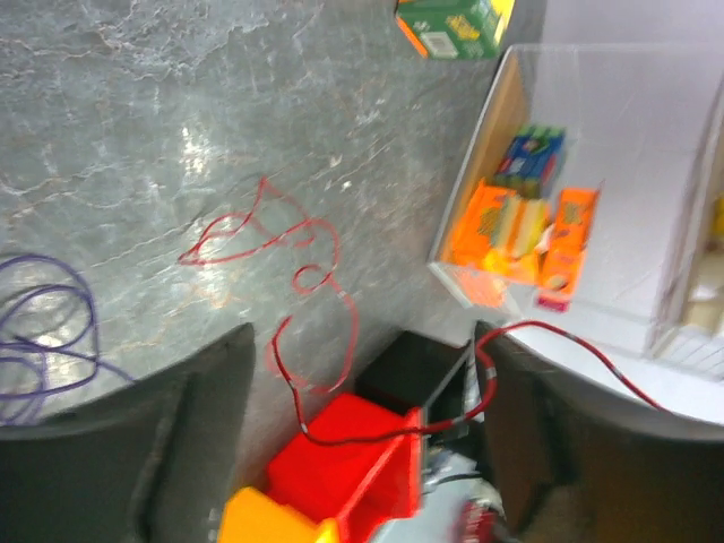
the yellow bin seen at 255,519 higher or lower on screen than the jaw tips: lower
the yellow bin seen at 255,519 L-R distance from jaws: left 7.6 centimetres
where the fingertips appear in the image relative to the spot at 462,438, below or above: above
